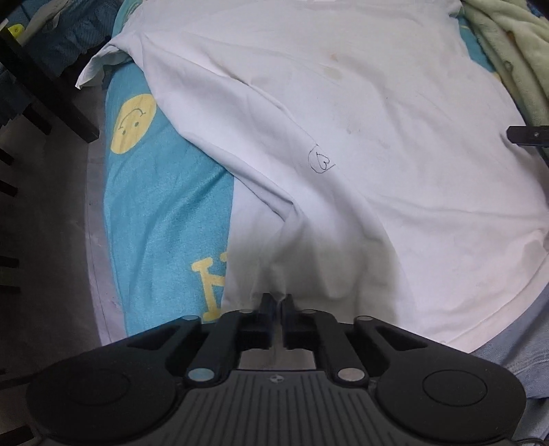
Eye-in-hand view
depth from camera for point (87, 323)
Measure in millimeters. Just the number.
525
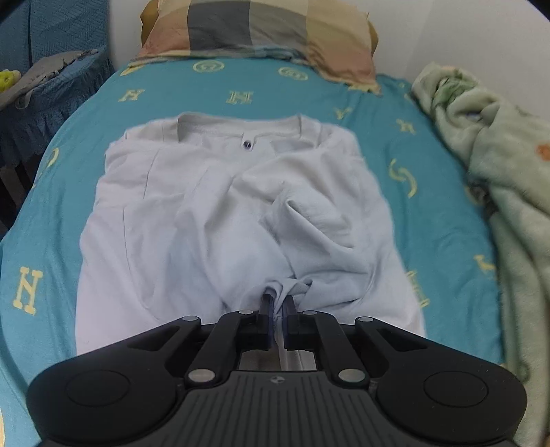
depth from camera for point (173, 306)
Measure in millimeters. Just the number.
157
